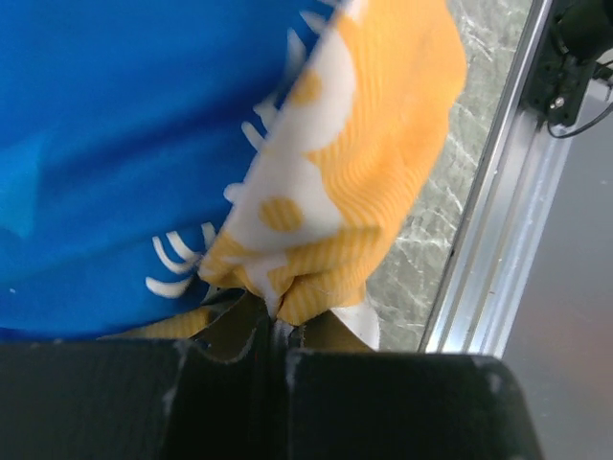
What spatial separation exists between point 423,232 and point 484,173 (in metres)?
0.10

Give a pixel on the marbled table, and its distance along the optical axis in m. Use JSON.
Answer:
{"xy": [431, 220], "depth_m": 0.399}

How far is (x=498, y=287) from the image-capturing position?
41.2 cm

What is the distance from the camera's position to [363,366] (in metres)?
0.03

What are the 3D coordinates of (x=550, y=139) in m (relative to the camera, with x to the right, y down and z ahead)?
(0.281, -0.106, 0.424)

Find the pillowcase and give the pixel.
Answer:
(383, 126)

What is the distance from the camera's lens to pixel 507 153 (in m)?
0.41

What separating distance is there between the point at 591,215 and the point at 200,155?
49.8 cm

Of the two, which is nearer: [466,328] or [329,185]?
[329,185]

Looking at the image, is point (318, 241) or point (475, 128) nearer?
point (318, 241)

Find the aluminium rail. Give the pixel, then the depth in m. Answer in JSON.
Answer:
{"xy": [498, 220], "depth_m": 0.412}

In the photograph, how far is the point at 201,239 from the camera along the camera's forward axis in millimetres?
97

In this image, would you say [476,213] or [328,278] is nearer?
[328,278]

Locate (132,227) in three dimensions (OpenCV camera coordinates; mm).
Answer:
(-43, -1, 94)

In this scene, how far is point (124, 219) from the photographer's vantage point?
0.09 metres

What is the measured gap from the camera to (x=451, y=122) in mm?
403

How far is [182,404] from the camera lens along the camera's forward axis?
3.7cm

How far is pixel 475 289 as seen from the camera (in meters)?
0.41

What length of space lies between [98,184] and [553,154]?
479 mm

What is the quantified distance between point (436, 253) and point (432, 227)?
2.8 cm
